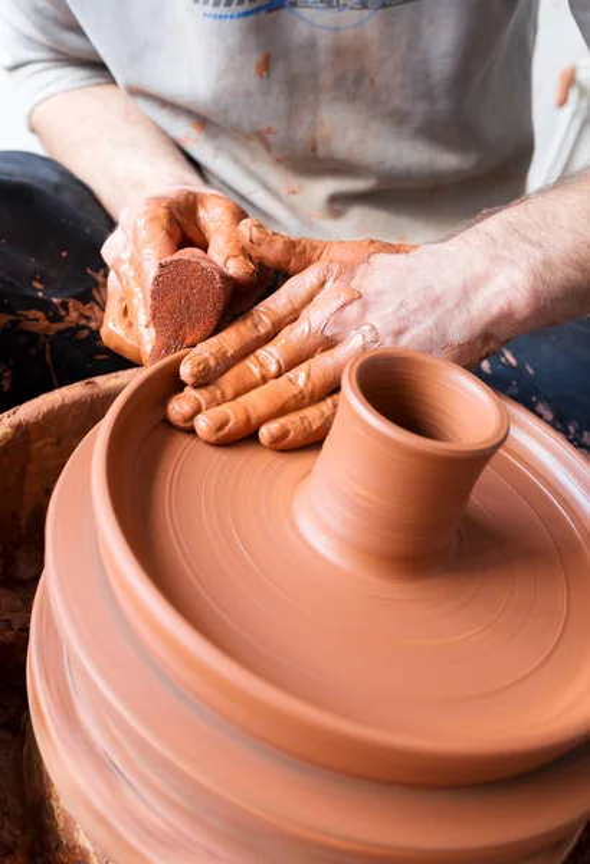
Along the camera's viewing axis, the lump of clay @ (186, 301) is 530 mm out.
The lump of clay @ (186, 301) is roughly 37 mm across.
